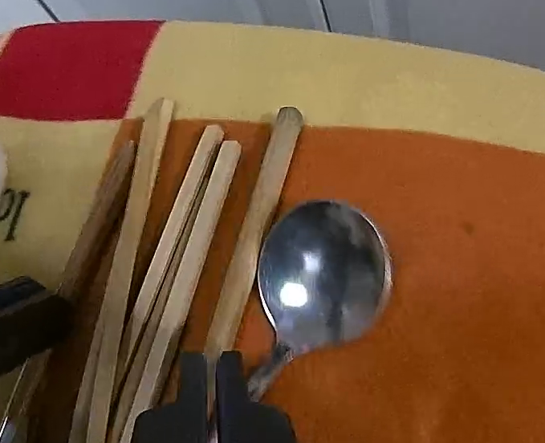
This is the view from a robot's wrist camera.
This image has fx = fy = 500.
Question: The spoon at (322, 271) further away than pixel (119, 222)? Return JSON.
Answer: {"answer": false}

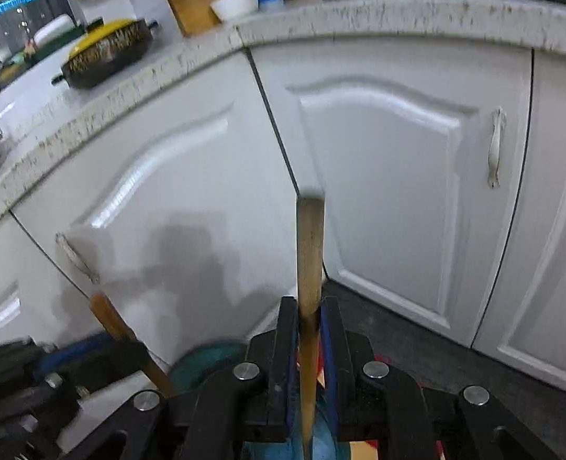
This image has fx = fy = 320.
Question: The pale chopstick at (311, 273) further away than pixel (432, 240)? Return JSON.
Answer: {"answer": false}

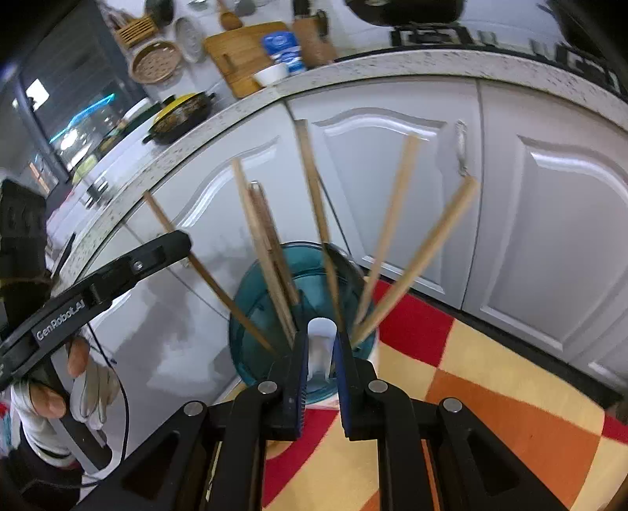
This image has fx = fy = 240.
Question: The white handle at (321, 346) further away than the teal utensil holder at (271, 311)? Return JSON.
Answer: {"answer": false}

